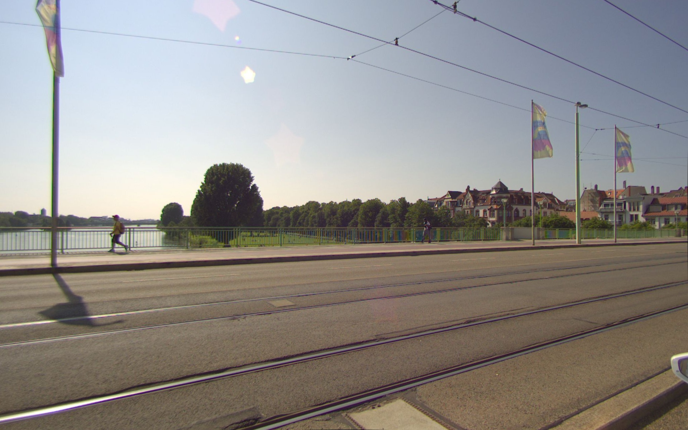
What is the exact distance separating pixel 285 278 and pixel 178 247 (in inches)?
387

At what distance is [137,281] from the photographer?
28.1ft

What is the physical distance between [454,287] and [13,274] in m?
12.0

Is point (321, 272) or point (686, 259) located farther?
point (686, 259)

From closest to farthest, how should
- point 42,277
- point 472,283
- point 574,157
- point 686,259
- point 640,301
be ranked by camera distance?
1. point 640,301
2. point 472,283
3. point 42,277
4. point 686,259
5. point 574,157

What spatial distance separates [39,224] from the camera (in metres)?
15.0

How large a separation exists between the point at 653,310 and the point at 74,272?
13822 millimetres

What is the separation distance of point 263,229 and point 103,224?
7477mm

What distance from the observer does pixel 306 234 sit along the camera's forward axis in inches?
838

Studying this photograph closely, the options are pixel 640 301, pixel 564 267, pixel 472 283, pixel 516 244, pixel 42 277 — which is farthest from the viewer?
pixel 516 244

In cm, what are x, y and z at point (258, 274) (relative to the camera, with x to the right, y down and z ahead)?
(-249, 154, 999)

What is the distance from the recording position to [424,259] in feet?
45.9

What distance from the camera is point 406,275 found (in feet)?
29.6

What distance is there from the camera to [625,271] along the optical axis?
10117 mm

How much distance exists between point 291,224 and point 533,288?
15252mm

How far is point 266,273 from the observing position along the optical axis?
10.2 meters

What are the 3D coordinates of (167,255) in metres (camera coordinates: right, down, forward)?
(-6.87, 1.39, 13.52)

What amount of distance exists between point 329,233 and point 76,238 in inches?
499

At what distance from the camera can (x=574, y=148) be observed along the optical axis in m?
28.1

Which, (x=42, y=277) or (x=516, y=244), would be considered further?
(x=516, y=244)

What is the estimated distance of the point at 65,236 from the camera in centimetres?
1539

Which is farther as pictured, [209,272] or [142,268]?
[142,268]

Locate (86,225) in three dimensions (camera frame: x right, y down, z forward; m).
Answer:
(-11.59, 0.33, 15.73)
